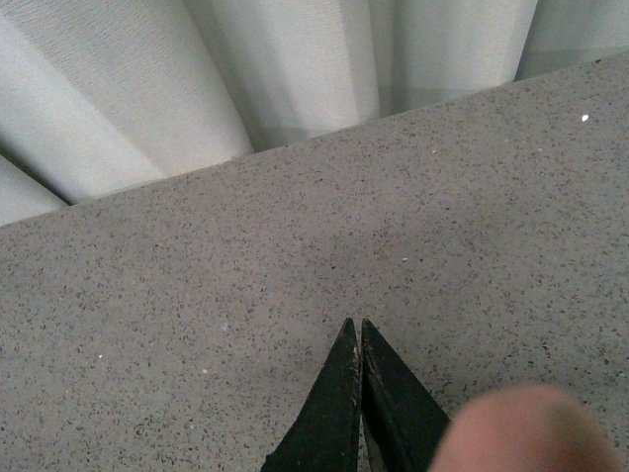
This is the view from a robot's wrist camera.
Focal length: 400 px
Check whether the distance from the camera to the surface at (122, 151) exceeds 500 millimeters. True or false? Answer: False
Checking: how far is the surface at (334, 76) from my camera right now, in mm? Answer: 268
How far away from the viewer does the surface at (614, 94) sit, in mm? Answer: 272
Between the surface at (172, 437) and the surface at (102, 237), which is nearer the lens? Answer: surface at (172, 437)
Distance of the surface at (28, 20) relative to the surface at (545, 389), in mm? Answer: 319
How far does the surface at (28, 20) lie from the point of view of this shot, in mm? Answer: 189
